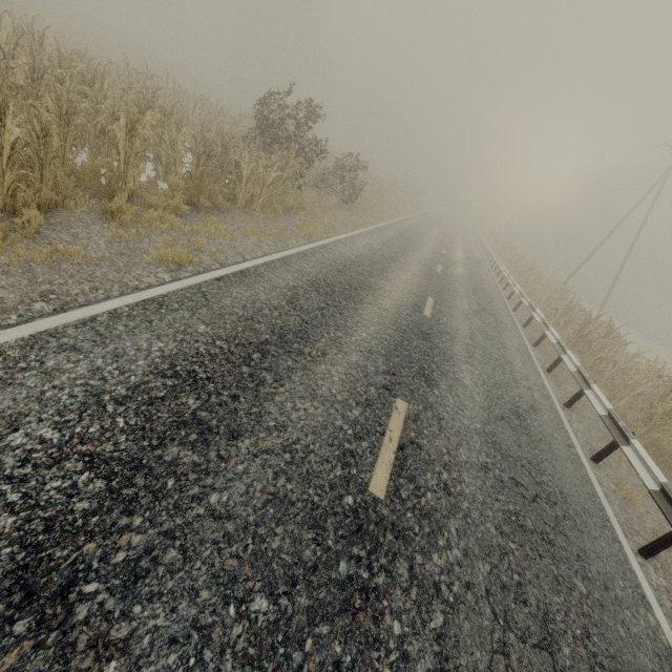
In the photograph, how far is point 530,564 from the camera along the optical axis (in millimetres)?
3479

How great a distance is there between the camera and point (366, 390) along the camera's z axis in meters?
4.64

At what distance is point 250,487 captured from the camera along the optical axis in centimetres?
277

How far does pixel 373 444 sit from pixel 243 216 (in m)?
7.34

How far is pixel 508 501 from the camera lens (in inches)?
162

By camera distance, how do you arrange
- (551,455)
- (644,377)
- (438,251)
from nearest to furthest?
(551,455), (644,377), (438,251)

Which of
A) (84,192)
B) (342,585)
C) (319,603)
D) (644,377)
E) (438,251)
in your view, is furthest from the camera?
(438,251)

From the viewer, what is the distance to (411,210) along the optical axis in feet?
113

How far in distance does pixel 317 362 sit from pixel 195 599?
116 inches

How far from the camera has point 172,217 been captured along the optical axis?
21.7 ft

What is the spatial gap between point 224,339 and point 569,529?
5.00 meters

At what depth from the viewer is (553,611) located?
10.3 ft

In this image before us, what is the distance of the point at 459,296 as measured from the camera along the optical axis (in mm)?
11812

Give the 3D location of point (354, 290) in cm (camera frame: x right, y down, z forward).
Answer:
(42, -104, 768)

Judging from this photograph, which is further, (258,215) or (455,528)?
(258,215)

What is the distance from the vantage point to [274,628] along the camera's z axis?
2096 mm

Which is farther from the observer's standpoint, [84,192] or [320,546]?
[84,192]

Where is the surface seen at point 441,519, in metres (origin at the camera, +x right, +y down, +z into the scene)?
(1.07, 1.85, 3.40)

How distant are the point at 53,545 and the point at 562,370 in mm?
12991

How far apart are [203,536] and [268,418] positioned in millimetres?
1266

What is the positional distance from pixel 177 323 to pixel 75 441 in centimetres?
187

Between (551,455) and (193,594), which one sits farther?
(551,455)

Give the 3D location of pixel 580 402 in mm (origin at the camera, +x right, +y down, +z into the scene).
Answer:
(6556, 1791, 9023)
